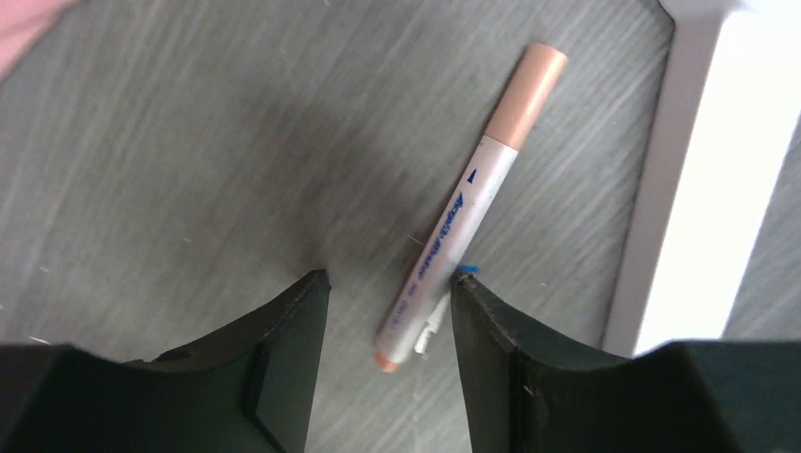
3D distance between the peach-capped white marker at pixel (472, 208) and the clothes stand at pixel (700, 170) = 68 mm.
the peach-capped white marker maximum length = 126 mm.
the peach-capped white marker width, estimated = 12 mm.
